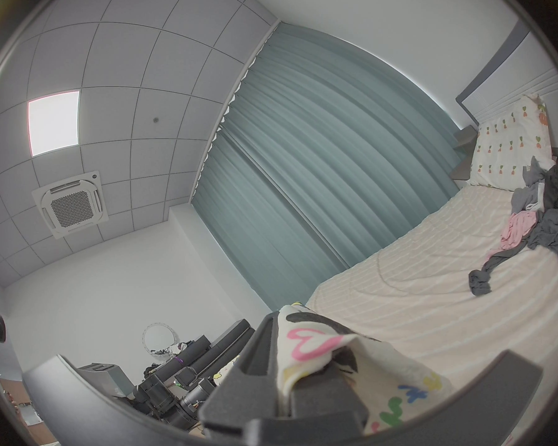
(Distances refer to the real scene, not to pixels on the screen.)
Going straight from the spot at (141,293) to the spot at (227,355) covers 5.3ft.
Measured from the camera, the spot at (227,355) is 5.7ft away.
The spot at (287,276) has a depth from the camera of 7.1ft.
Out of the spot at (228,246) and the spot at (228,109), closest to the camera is the spot at (228,109).
